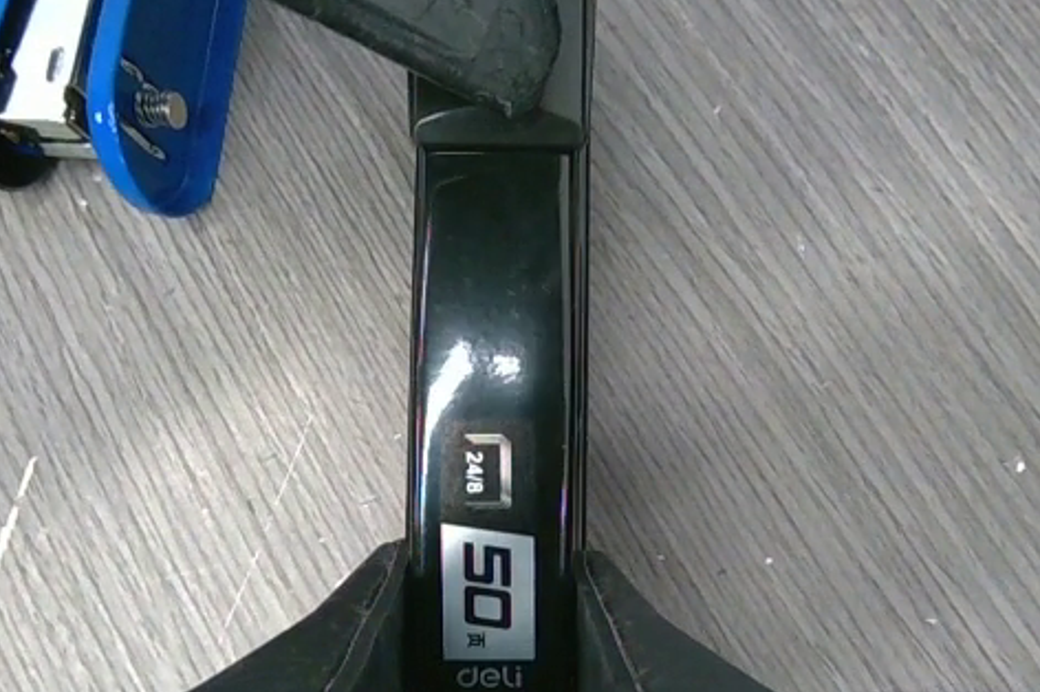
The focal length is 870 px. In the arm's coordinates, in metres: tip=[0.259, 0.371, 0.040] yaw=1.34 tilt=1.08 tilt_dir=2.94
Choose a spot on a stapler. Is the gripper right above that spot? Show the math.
Stapler: at (47, 45)
Going straight down, the gripper lands at: (491, 567)
Gap right in the picture ~ -0.091 m
Gap up in the picture ~ 0.106 m
Picture right, in the arm's axes = (cos(yaw), sin(yaw)) = (cos(1.34), sin(1.34)) = (0.229, 0.973)
Picture up, in the arm's axes = (-sin(yaw), cos(yaw)) = (-0.973, 0.229)
Move = gap right * picture right + gap up * picture up = -0.091 * (0.229, 0.973) + 0.106 * (-0.973, 0.229) = (-0.124, -0.064) m
Target = tip + move = (0.259, 0.371) + (-0.124, -0.064) = (0.135, 0.307) m
Distance to move = sqrt((-0.124)**2 + (-0.064)**2) = 0.140 m
Lined up (within 0.02 m)? 0.140 >= 0.02, so no
